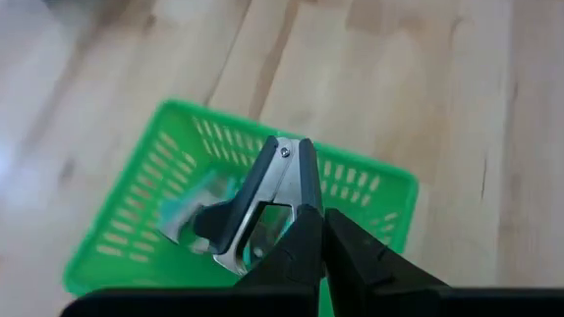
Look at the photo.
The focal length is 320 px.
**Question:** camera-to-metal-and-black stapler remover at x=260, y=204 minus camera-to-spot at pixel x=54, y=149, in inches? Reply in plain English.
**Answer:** That's about -6.0 in.

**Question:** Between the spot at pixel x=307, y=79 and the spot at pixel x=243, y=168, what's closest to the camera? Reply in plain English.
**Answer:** The spot at pixel x=243, y=168, by the look of it.

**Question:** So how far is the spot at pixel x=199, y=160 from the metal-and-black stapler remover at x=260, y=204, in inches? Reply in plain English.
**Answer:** Best guess: 4.7 in.

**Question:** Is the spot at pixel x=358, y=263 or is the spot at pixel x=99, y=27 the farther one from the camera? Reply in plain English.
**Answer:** The spot at pixel x=99, y=27, it's more distant.

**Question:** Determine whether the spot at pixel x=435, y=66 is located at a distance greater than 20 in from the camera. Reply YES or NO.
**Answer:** NO

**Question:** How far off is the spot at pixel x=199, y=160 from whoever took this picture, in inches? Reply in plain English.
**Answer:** Maybe 9.3 in.

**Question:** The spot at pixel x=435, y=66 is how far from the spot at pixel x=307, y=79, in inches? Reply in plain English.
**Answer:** Just about 4.9 in.

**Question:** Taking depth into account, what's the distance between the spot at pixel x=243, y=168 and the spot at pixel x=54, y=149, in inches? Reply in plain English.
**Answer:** Best guess: 7.0 in.

